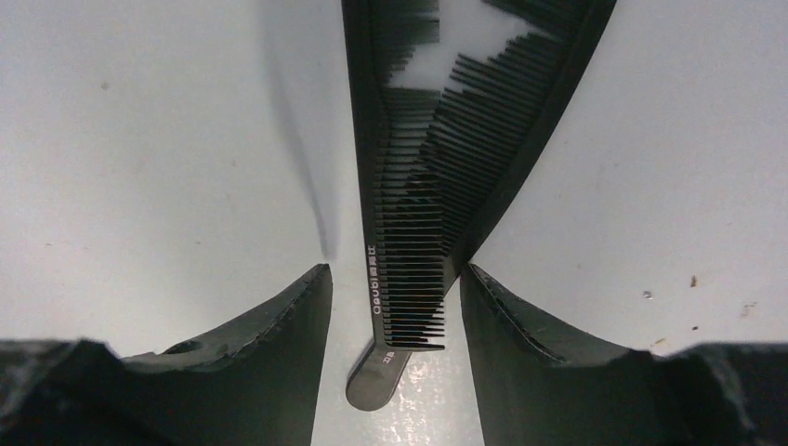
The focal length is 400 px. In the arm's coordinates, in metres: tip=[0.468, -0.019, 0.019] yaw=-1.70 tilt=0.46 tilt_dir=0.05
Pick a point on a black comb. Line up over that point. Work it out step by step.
Black comb: pixel (389, 25)
Spot straight below the gripper: (395, 270)
Error right in the image: about -0.002 m
Error up in the image: about 0.082 m
Image right, in the arm's axes = (cos(yaw), sin(yaw)) = (cos(-1.70), sin(-1.70)) = (-0.129, -0.992)
Image up, in the arm's axes = (-sin(yaw), cos(yaw)) = (0.992, -0.129)
Move = error right * image right + error up * image up = -0.002 * (-0.129, -0.992) + 0.082 * (0.992, -0.129) = (0.082, -0.009) m
Target = tip + move = (0.468, -0.019) + (0.082, -0.009) = (0.550, -0.028) m
Length of the move = sqrt(0.082^2 + (-0.009)^2) = 0.082 m
Already lined up (within 0.02 m)? 0.082 >= 0.02, so no
